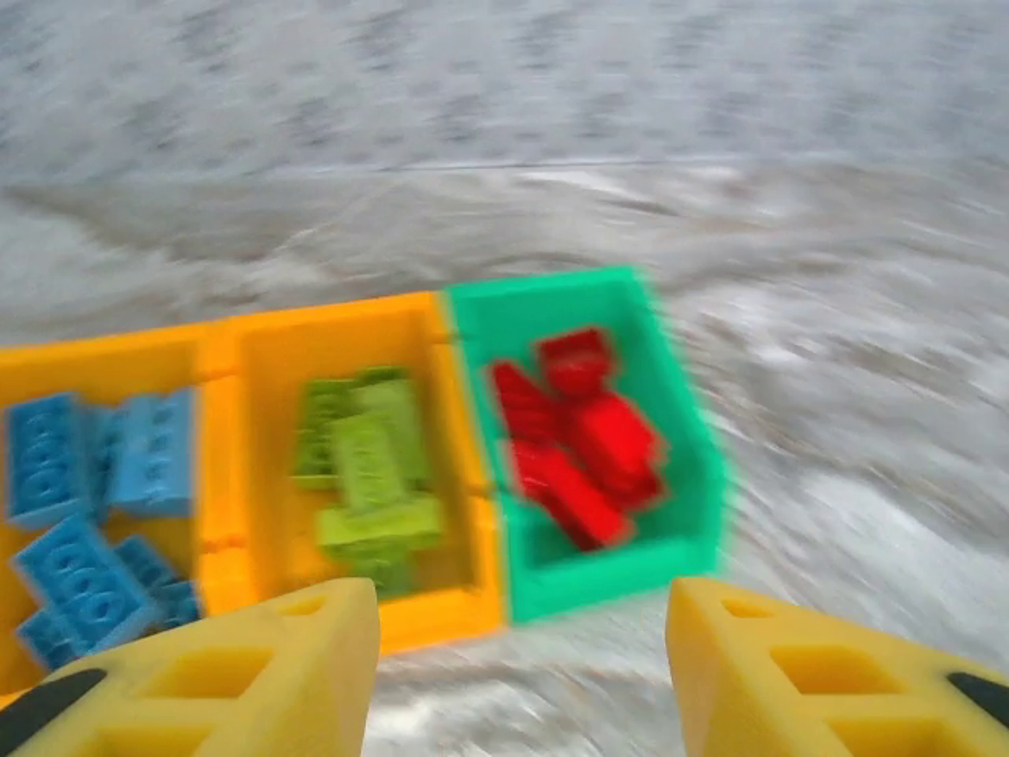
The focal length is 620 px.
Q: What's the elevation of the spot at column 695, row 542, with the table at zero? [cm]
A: 4.4 centimeters
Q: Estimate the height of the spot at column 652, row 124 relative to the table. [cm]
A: 2.6 centimeters
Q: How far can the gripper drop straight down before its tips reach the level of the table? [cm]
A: 26.4 centimeters
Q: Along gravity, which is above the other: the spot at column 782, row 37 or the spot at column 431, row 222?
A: the spot at column 782, row 37
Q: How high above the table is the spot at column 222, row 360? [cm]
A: 7.9 centimeters
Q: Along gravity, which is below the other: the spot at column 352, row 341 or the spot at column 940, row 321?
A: the spot at column 940, row 321
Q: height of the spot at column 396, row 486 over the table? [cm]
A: 4.4 centimeters
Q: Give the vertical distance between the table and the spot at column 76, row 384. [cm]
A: 5.6 centimeters
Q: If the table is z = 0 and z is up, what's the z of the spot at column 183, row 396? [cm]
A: 5.0 centimeters
